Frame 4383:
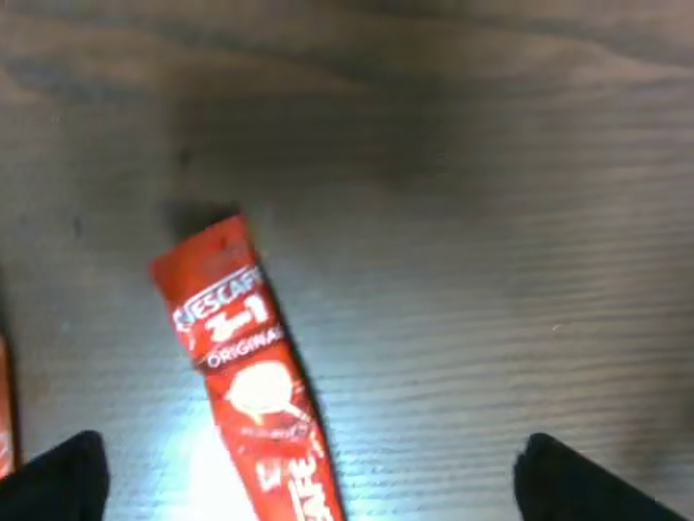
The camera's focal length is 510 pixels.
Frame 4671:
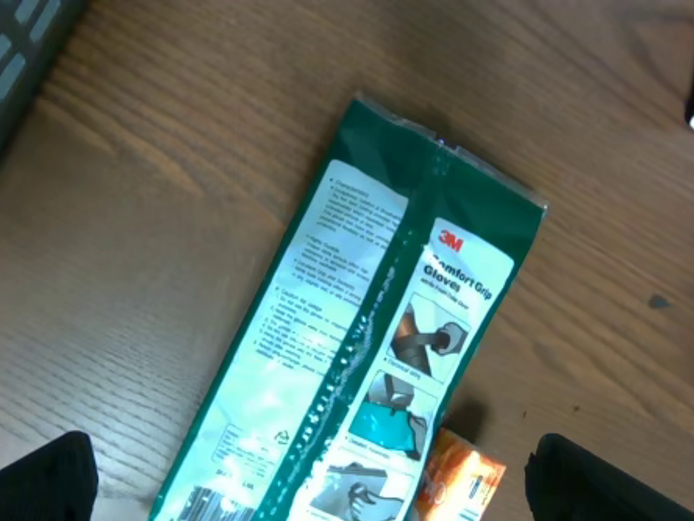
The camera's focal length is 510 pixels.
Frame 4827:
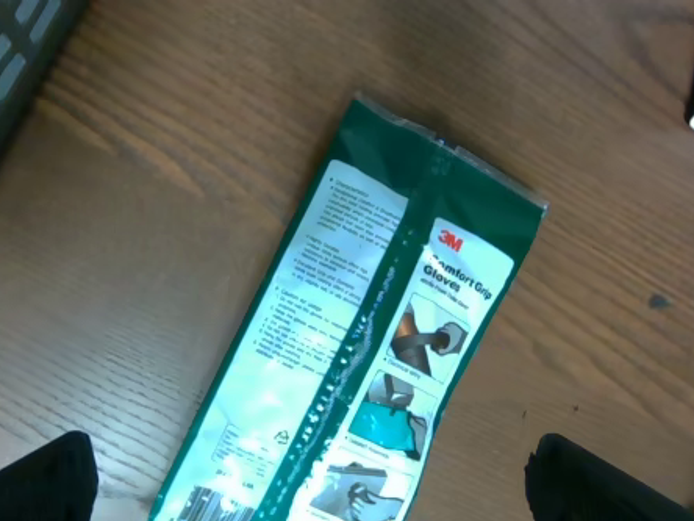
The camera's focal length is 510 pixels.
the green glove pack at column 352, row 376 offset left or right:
Right by 2.5 centimeters
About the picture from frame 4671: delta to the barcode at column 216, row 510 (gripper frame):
Left by 5.0 centimeters, down by 16.4 centimeters, forward by 12.5 centimeters
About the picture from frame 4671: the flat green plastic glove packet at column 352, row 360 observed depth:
28.1 centimeters
